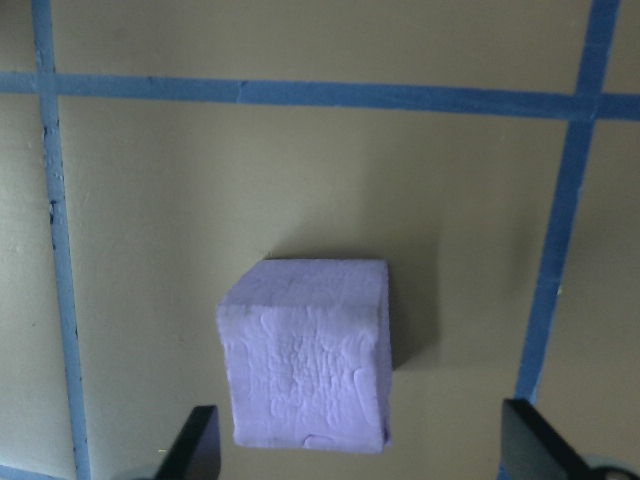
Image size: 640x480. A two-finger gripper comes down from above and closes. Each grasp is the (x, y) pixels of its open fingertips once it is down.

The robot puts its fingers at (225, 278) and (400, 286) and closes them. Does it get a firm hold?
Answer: Yes

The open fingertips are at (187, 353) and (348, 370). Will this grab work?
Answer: No

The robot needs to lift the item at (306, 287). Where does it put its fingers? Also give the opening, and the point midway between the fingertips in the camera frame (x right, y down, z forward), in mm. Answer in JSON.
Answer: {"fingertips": [[217, 294], [410, 288]], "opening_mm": 89, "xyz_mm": [-6, 24, 208]}

